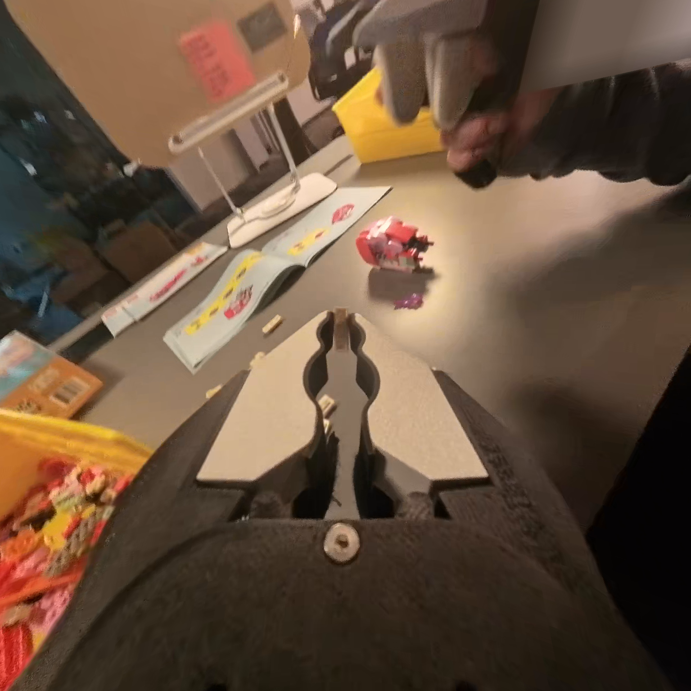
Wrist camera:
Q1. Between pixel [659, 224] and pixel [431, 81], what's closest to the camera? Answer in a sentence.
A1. Pixel [431, 81] is closer.

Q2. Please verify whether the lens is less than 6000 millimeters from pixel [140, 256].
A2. yes

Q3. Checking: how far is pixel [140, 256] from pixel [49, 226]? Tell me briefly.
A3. Somewhere around 2362 millimeters.

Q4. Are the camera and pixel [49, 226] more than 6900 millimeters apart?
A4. no

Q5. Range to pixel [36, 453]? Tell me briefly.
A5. 288 millimeters.

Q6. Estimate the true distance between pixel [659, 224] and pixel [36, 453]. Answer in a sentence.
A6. My estimate is 593 millimeters.

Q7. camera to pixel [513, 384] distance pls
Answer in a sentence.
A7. It's about 190 millimeters away.

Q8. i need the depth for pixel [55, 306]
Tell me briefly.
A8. Looks like 3169 millimeters.

